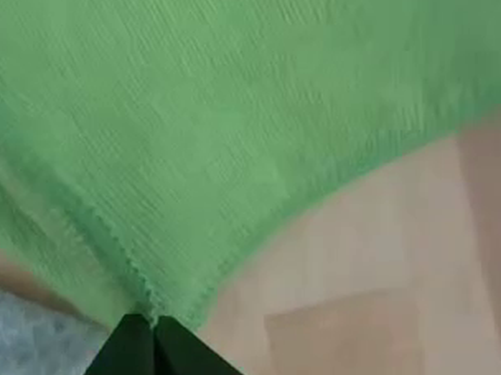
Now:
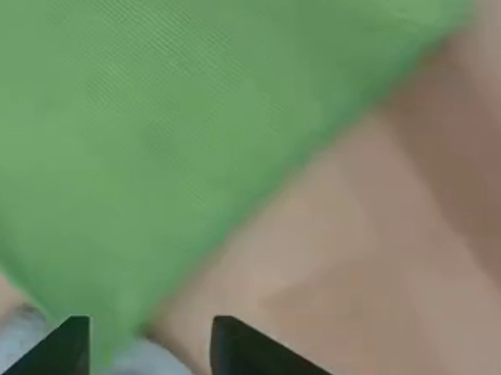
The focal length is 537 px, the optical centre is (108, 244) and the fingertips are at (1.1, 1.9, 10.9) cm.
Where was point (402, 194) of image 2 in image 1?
[449, 228]
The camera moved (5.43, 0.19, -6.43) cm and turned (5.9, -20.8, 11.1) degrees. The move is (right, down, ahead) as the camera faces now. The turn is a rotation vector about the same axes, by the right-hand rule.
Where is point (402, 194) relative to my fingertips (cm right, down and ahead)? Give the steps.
In image 1: (449, 228)
Lens distortion: small
Without the rotation = (449, 228) rotated by (-5.9, 20.8, -11.1) degrees = (812, 173)
Disparity in x = 812 - 402 = 410 px
Pixels from centre = 812 - 108 = 704 px
Depth = (focal length · move right - pixels from centre · move ahead) / disparity = (537 · 5.43 - 704 · (-6.43)) / 410 = (2915.91 - (-4526.72)) / 410 = 7442.63 / 410 = 18.2 cm
Right of the camera = (x - centre x) · depth / focal length = (402 - 108) · 18.2 / 537 = 10.0 cm
Down from the camera = (y - centre y) · depth / focal length = (194 - 244) · 18.2 / 537 = -1.7 cm
Offset = (right, down, depth) - fingertips = (10.0, -1.7, 18.2) - (1.1, 1.9, 10.9) = (8.9, -3.6, 7.3) cm
Would the fingertips close on that exact spot? no
